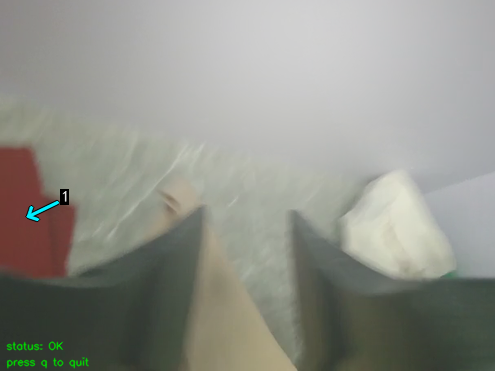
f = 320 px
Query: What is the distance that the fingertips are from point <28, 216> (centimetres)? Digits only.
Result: 25.2
